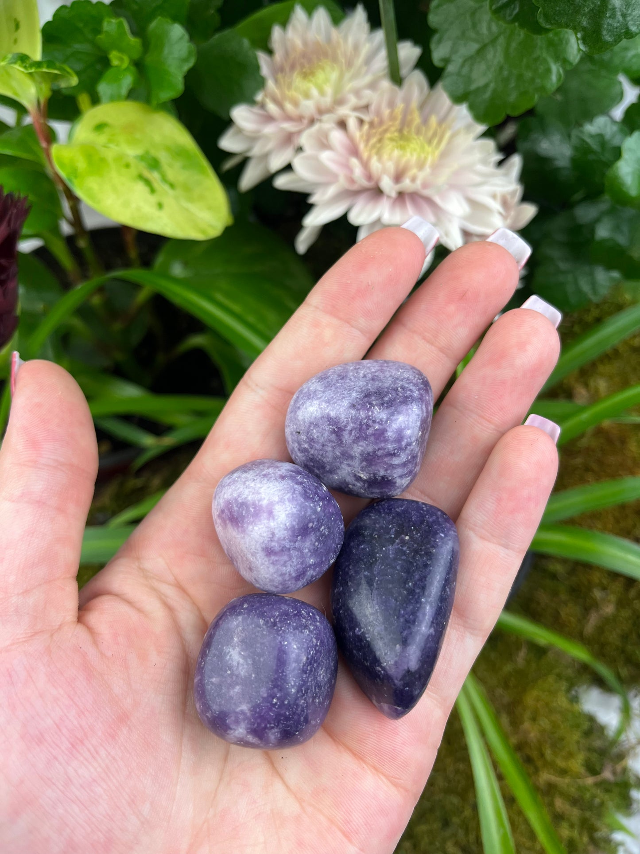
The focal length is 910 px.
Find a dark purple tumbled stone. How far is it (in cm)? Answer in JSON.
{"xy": [394, 598], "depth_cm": 20.7}
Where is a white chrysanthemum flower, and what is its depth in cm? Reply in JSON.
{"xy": [407, 168], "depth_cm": 23.1}
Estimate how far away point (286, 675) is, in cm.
19.6
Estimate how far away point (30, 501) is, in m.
0.196
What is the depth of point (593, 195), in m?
0.258
